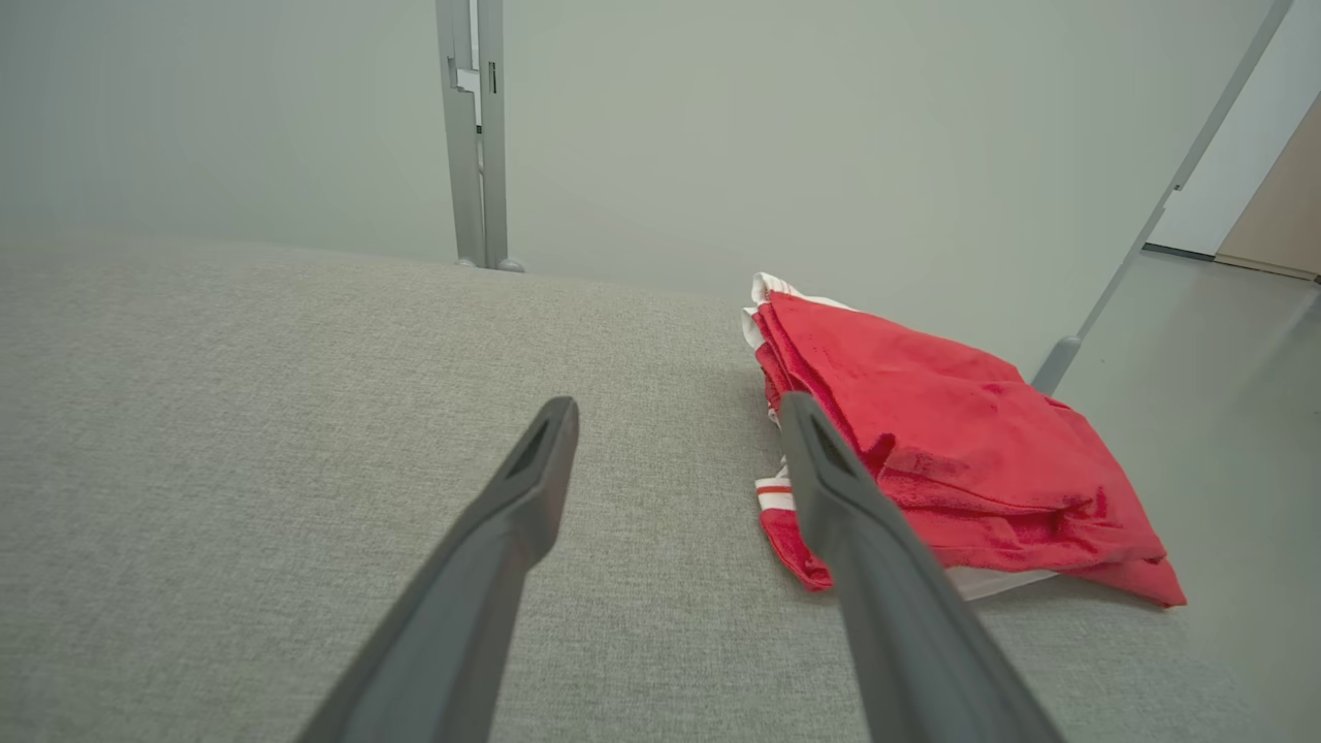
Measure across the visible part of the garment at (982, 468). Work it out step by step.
Physical span ~ 25.0 cm
Endpoints: (757, 306), (1172, 605)
Span in pixels = sqrt((1172 - 757)**2 + (605 - 306)**2) = 511 px
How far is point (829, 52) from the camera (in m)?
0.63
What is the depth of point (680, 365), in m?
0.34
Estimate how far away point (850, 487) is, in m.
0.08
